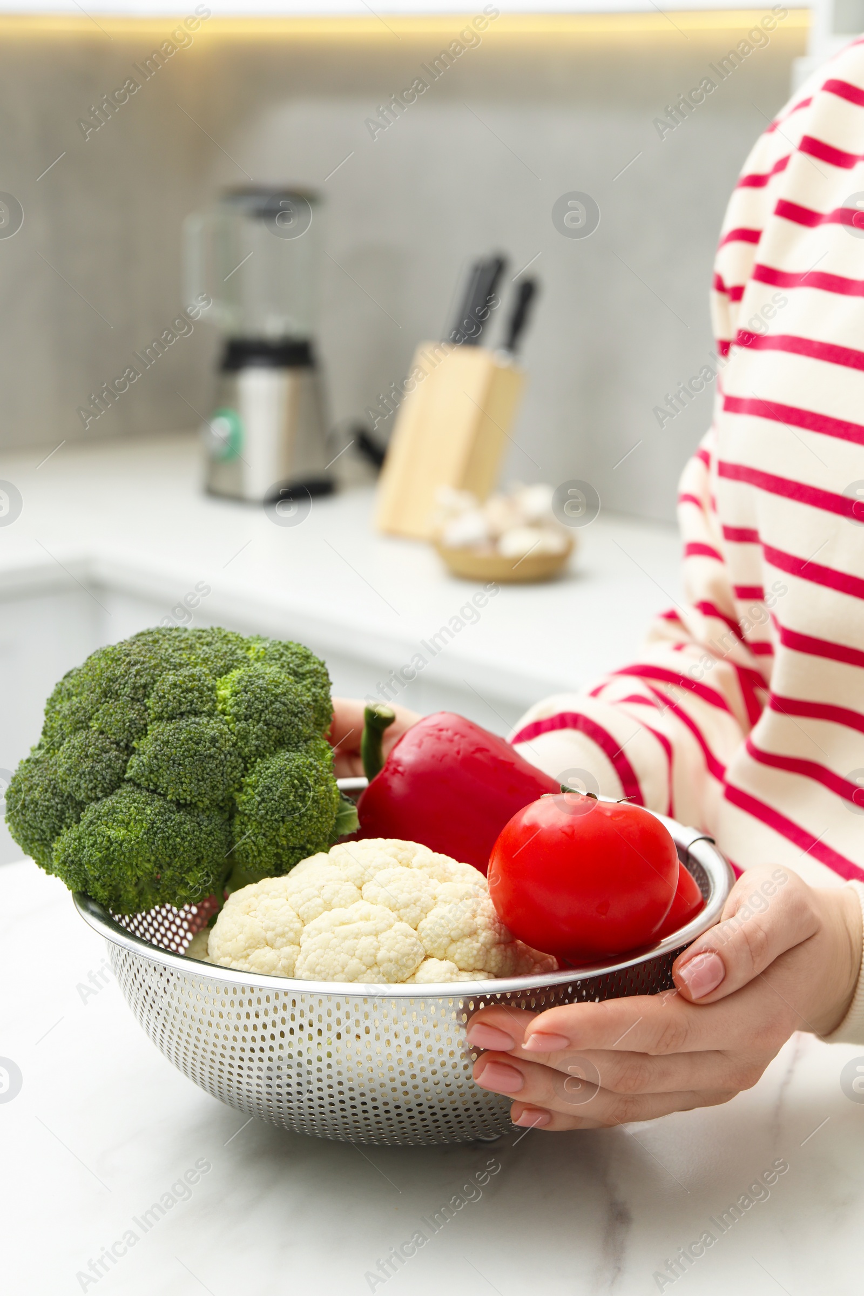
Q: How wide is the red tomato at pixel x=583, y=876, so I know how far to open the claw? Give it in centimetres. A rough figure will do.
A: 8 cm
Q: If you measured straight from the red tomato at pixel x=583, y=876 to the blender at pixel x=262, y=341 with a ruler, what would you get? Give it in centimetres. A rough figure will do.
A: 146 cm
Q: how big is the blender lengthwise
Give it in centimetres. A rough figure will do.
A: 35 cm
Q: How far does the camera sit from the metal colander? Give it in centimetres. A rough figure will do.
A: 79 cm
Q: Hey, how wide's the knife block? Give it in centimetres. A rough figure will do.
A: 11 cm
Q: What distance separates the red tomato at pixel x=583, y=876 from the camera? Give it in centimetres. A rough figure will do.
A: 80 cm
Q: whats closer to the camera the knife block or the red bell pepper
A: The red bell pepper
